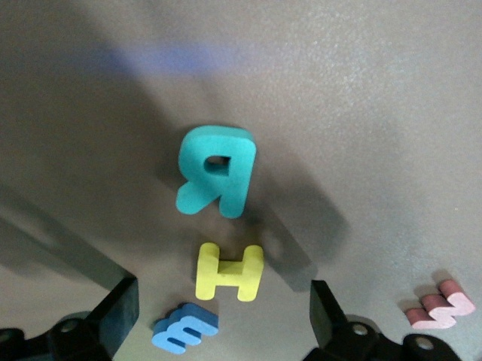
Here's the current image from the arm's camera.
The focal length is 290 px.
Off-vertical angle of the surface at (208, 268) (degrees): 83°
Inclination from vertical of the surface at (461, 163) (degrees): 90°
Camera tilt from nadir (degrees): 33°
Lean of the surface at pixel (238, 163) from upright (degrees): 89°
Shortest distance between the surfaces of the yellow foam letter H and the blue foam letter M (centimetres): 2.2 cm
